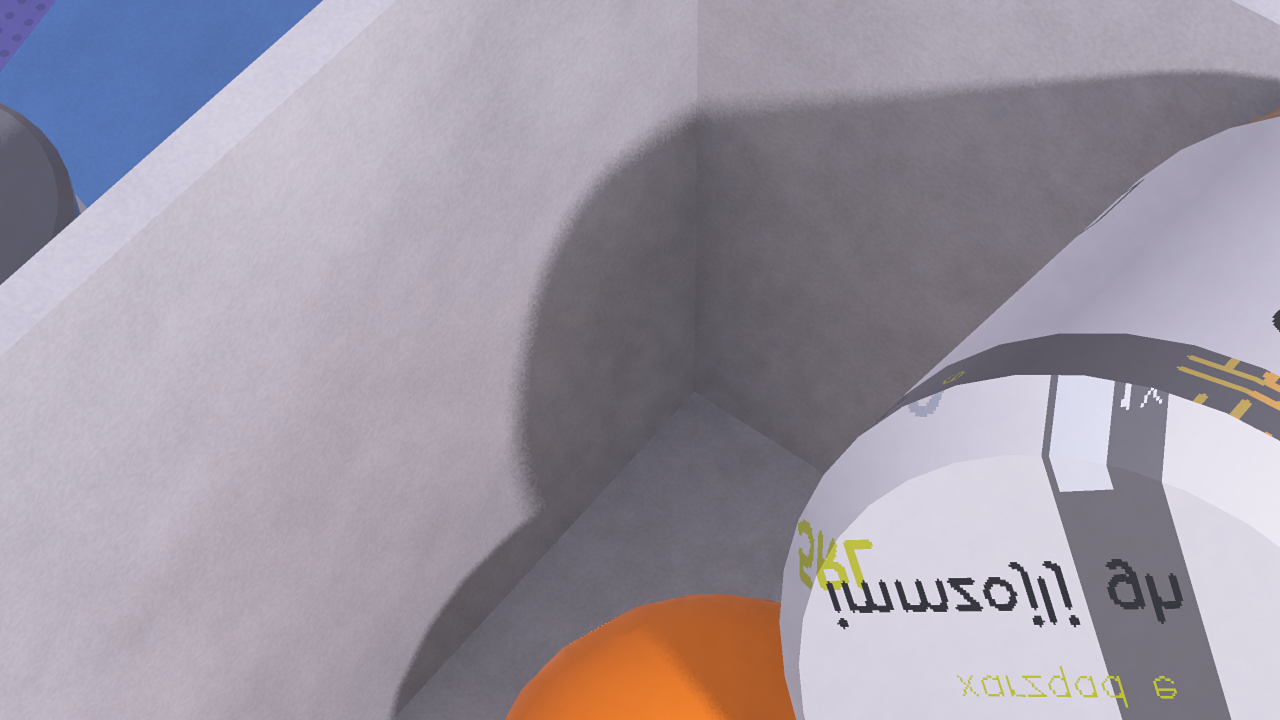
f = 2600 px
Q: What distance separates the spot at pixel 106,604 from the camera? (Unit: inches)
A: roughly 14.1in
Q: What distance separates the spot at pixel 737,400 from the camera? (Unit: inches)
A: roughly 19.5in
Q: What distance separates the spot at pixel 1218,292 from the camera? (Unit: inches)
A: roughly 10.6in
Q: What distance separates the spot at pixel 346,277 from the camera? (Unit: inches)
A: roughly 14.4in
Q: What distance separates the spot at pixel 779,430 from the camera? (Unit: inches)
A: roughly 19.4in
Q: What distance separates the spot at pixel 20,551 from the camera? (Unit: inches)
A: roughly 13.1in
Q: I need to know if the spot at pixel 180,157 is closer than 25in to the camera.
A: yes
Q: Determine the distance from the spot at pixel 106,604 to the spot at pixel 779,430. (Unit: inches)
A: roughly 6.7in
